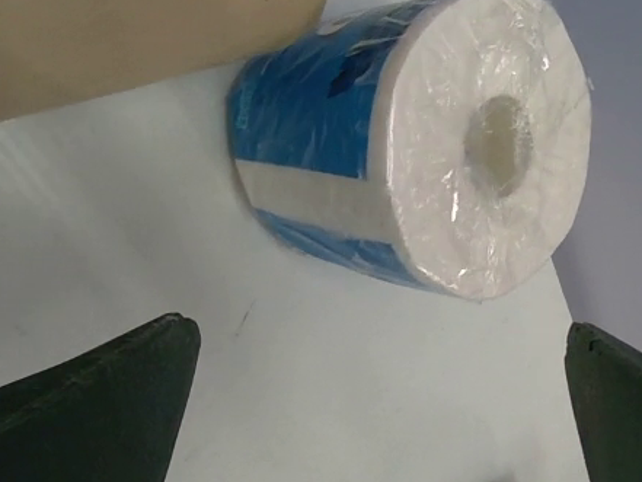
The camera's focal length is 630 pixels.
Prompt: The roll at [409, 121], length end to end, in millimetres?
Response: 139 mm.

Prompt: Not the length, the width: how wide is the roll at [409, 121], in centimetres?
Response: 9.9 cm.

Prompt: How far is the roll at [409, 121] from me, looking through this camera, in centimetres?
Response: 19.1 cm.

